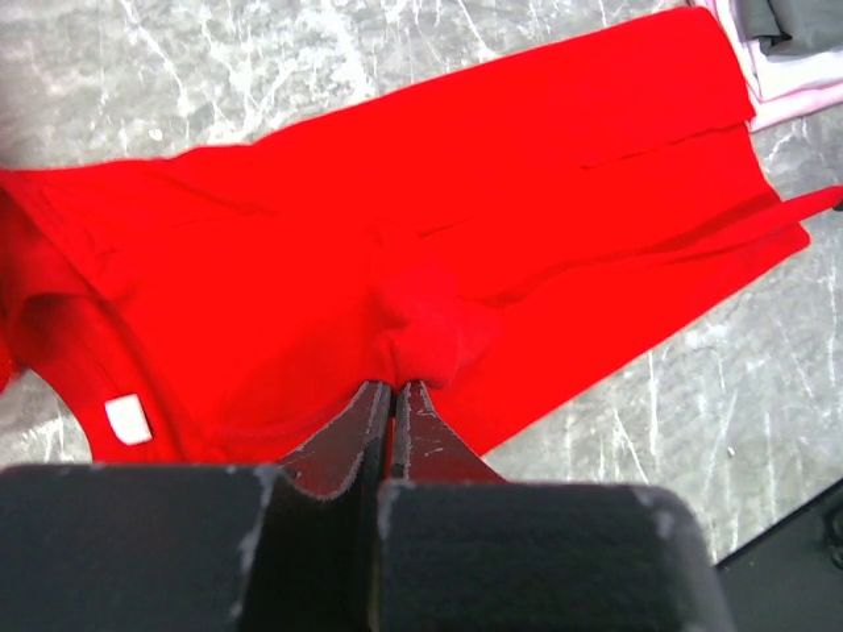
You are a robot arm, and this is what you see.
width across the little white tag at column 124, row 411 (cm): 1.7
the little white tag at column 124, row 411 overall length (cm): 2.7
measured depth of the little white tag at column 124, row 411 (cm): 28.4
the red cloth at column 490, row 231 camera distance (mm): 384
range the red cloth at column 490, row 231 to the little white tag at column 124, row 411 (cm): 26.6
